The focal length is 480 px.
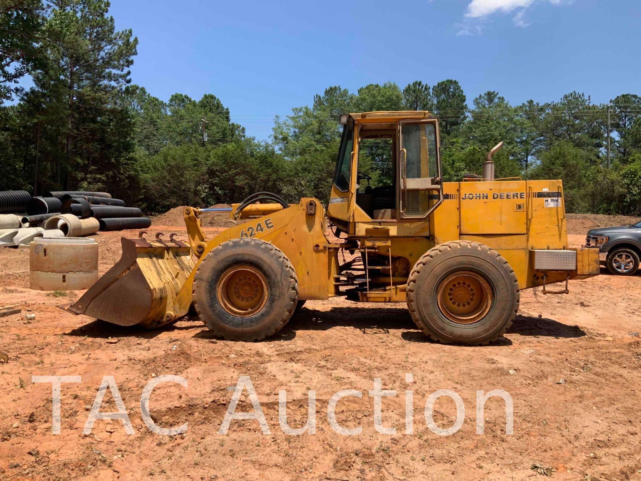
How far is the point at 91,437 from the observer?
3.50 m

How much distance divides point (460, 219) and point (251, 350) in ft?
10.3

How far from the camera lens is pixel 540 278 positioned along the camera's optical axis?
6191mm

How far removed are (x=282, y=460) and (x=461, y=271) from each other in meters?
3.40

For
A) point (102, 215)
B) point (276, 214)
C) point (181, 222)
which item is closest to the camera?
point (276, 214)

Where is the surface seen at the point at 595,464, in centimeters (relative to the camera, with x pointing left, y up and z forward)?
(-186, -152, 325)

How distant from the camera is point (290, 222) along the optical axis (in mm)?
6242

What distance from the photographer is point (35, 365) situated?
490cm

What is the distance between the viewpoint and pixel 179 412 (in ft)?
12.8

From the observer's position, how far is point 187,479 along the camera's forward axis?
3.03 meters

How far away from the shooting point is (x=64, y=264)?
28.6ft

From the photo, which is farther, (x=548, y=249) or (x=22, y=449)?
(x=548, y=249)

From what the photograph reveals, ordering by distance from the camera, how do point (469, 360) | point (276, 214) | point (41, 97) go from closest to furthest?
point (469, 360)
point (276, 214)
point (41, 97)

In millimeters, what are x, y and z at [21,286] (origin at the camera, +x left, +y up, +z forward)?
(5858, -907, 9398)

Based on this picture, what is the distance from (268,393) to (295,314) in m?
3.30

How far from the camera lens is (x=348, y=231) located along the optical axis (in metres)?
6.47

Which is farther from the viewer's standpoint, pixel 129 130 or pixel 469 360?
pixel 129 130

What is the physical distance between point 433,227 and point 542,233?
4.53 ft

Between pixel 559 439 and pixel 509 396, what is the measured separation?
746 millimetres

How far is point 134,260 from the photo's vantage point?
597cm

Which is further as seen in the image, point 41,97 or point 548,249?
point 41,97

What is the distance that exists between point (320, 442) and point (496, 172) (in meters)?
37.0

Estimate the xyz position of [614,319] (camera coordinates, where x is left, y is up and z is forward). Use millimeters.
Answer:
(-4678, -1262, 7625)
